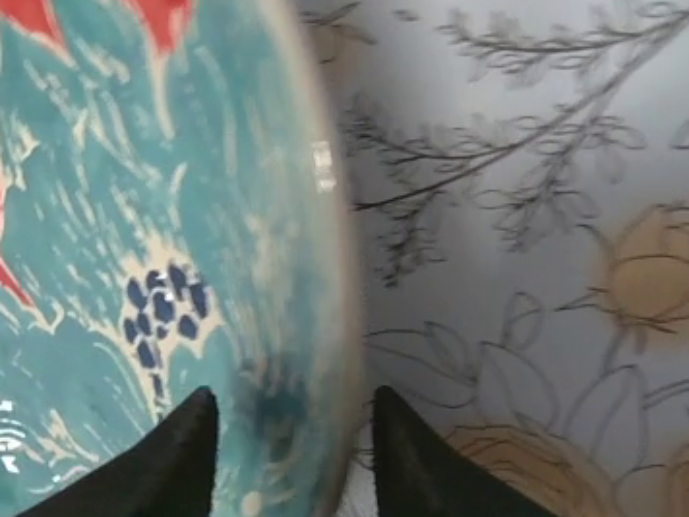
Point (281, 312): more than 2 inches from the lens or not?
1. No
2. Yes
2.
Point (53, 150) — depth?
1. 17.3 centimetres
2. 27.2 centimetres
1.
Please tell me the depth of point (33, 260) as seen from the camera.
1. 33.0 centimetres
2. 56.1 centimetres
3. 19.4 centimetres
3.
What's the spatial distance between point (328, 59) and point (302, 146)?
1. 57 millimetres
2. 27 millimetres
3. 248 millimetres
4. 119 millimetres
2.
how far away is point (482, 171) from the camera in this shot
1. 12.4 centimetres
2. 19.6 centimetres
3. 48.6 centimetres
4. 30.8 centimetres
1.
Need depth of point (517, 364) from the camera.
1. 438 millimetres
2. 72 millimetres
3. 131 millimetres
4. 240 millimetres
3.
